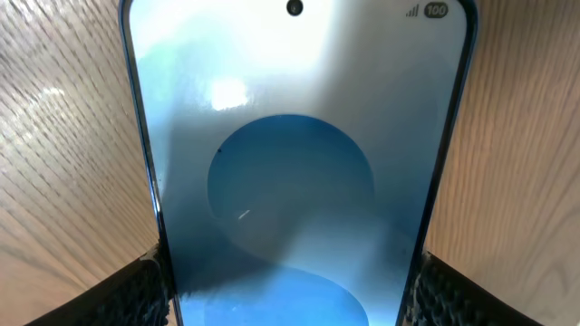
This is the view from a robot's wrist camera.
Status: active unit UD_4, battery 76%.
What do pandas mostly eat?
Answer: Pandas mostly eat bamboo.
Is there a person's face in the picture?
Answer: No, there isn't.
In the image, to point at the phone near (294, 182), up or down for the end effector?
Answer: Up.
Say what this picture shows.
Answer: A smartphone with a blue and white screen is seen close up above a wooden surface, between the dark fingers of a gripper.
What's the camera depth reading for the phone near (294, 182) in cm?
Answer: 7.7 centimeters.
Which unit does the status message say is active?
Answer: The active unit is UD_4.
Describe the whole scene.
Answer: A phone with a dark edge fills the middle of the view, its screen showing rounded blue shapes on a paler background with light reflecting off the glass. Dark gripper fingers reach in from the lower left and lower right. Behind it all is a brown surface with visible wood grain.
